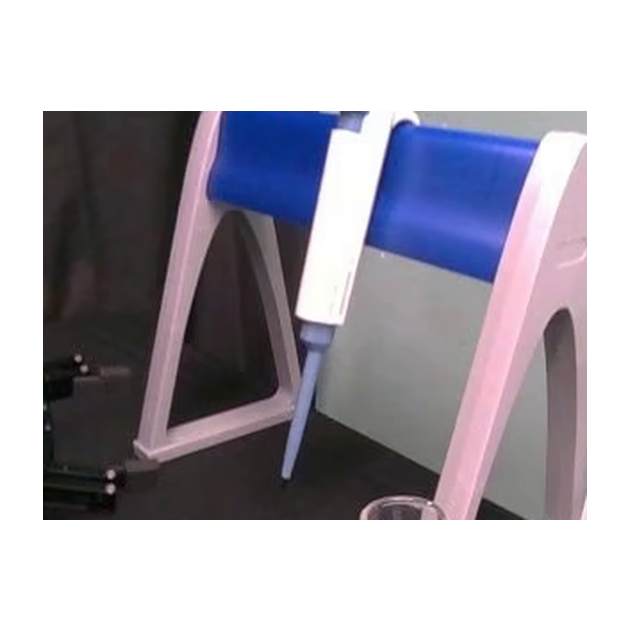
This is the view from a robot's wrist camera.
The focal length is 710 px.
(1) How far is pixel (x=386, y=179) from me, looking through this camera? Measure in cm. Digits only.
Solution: 39.9
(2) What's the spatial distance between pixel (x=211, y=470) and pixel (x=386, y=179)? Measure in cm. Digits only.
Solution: 28.6
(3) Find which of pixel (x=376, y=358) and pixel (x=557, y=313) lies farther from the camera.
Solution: pixel (x=376, y=358)
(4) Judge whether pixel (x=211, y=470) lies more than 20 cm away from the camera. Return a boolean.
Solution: true
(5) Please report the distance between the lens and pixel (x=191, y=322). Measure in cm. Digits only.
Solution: 96.6
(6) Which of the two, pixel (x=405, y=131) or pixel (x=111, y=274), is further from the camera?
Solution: pixel (x=111, y=274)
